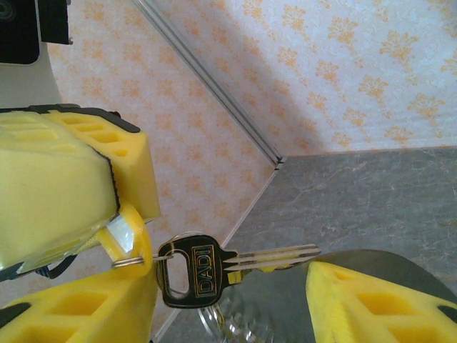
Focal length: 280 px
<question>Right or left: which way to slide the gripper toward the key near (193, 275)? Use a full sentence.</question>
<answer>With the gripper as reference, the key near (193, 275) sits to the left.</answer>
